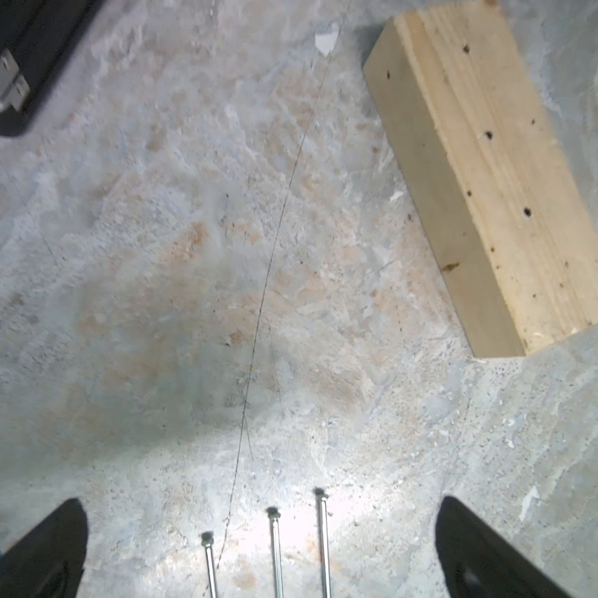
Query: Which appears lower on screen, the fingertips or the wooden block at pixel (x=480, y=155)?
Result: the fingertips
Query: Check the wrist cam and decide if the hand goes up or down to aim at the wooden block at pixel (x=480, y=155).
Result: up
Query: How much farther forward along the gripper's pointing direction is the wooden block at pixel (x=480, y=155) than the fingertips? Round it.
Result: 15 centimeters
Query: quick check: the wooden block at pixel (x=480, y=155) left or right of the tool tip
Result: right
